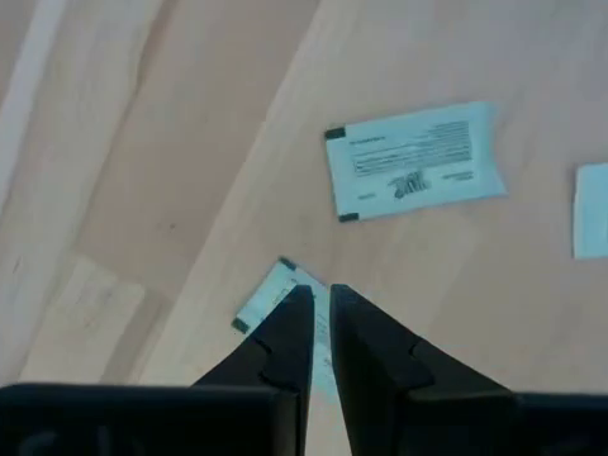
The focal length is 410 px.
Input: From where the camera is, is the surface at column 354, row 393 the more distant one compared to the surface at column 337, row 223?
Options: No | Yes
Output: No
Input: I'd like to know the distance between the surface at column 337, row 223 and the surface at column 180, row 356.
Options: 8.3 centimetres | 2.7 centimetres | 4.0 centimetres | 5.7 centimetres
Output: 8.3 centimetres
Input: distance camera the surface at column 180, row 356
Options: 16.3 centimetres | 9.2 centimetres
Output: 16.3 centimetres
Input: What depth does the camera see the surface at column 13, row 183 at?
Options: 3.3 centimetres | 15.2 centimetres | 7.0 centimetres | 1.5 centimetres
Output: 15.2 centimetres
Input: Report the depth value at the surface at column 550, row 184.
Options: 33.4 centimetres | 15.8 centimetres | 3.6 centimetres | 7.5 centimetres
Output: 15.8 centimetres
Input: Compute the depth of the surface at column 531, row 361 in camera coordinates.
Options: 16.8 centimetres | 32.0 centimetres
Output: 16.8 centimetres
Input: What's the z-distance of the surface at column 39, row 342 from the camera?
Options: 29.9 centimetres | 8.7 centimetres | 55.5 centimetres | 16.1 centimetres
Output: 16.1 centimetres
